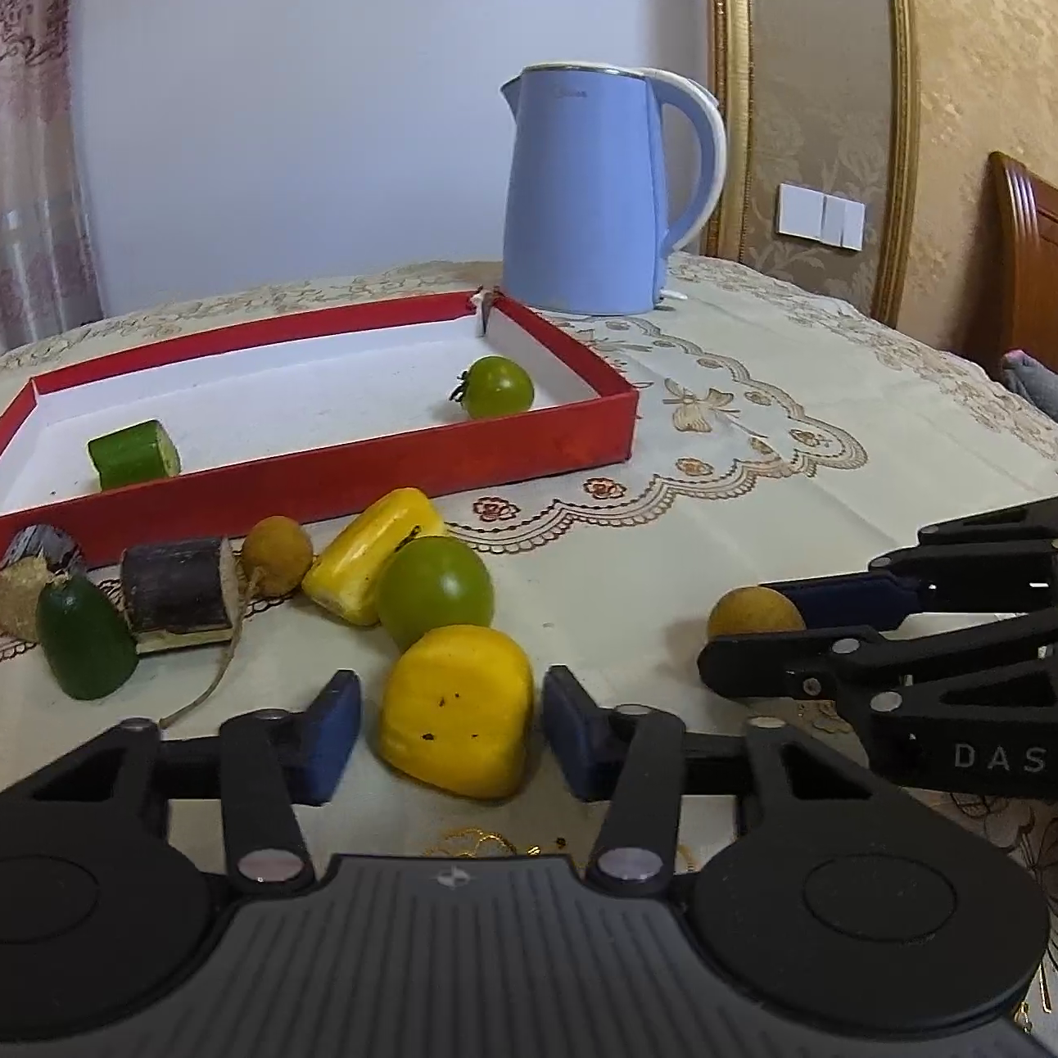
Prompt: Suppose you list the objects from nearest to farthest relative to the camera. Is the blue kettle listed later than the yellow fruit at <458, 694>?
Response: yes

Prompt: If the red-rimmed white tray at <304, 416> were pushed directly toward the centre of the photo, which way would it move in the image, right or left?
Response: right

Prompt: Cropping slivers off the image's upper edge, which object is lost sooner, the blue kettle or the yellow fruit at <458, 694>?
Response: the blue kettle

Prompt: A scanner reads this picture one horizontal line at a time, beginning with the bottom line. Which of the blue kettle or the yellow fruit at <458, 694> does it reach first?
Response: the yellow fruit

